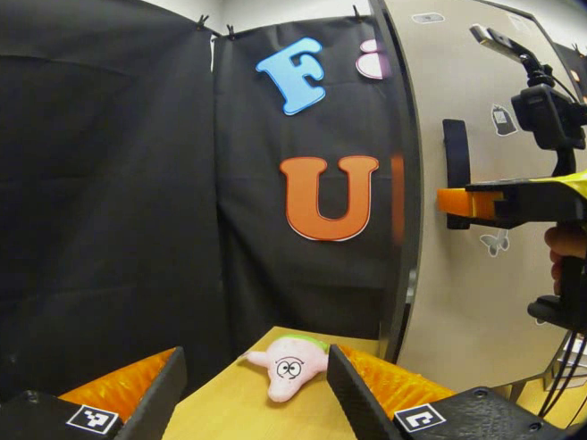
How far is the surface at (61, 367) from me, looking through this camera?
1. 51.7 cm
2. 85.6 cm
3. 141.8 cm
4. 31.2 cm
1. 51.7 cm
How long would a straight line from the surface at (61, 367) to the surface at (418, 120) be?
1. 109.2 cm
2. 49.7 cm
1. 109.2 cm
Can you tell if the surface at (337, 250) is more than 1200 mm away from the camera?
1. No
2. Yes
1. No
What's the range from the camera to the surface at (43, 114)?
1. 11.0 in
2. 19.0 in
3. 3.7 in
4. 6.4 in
2. 19.0 in
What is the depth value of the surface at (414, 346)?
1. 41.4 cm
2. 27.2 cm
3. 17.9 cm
1. 41.4 cm
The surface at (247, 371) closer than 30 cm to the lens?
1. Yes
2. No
2. No
